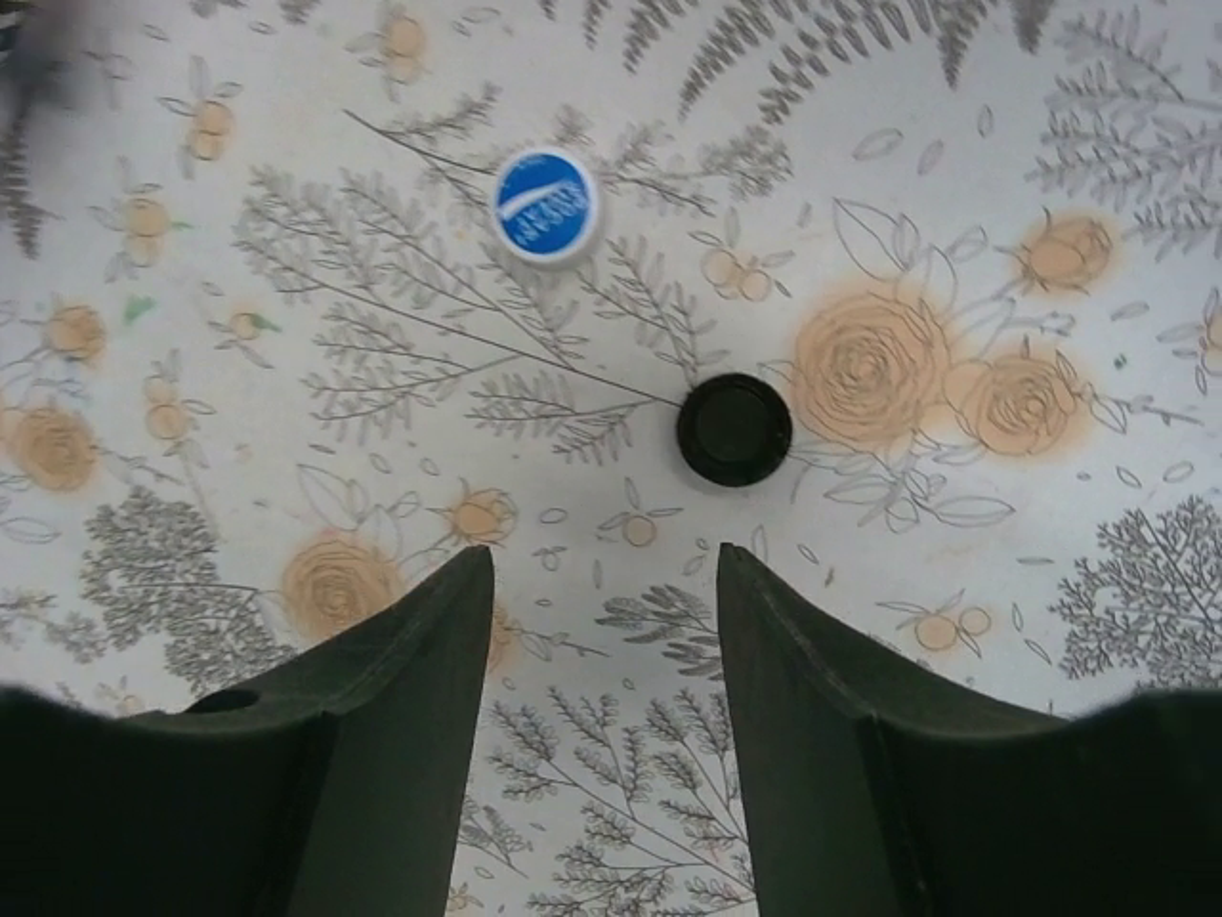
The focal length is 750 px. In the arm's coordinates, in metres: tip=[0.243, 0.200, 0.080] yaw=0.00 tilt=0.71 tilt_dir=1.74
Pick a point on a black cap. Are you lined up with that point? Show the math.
Black cap: pixel (736, 428)
Going straight down, the gripper lands at: (641, 491)
Error right in the picture: about 0.026 m
Error up in the picture: about 0.020 m
Picture right, in the arm's axes = (cos(yaw), sin(yaw)) = (cos(0.00), sin(0.00)) = (1.000, 0.000)
Picture up, in the arm's axes = (-sin(yaw), cos(yaw)) = (0.000, 1.000)
Move = error right * picture right + error up * picture up = 0.026 * (1.000, 0.000) + 0.020 * (0.000, 1.000) = (0.026, 0.020) m
Target = tip + move = (0.243, 0.200) + (0.026, 0.020) = (0.269, 0.220) m
Distance to move = sqrt(0.026^2 + 0.020^2) = 0.033 m
Lined up (within 0.02 m)? 0.033 >= 0.02, so no
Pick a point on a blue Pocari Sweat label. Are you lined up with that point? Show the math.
Blue Pocari Sweat label: pixel (541, 195)
Going straight down, the gripper lands at: (641, 491)
Error right in the picture: about -0.025 m
Error up in the picture: about 0.079 m
Picture right, in the arm's axes = (cos(yaw), sin(yaw)) = (cos(0.00), sin(0.00)) = (1.000, 0.000)
Picture up, in the arm's axes = (-sin(yaw), cos(yaw)) = (0.000, 1.000)
Move = error right * picture right + error up * picture up = -0.025 * (1.000, 0.000) + 0.079 * (0.000, 1.000) = (-0.025, 0.079) m
Target = tip + move = (0.243, 0.200) + (-0.025, 0.079) = (0.218, 0.279) m
Distance to move = sqrt((-0.025)^2 + 0.079^2) = 0.083 m
Lined up (within 0.02 m)? 0.083 >= 0.02, so no
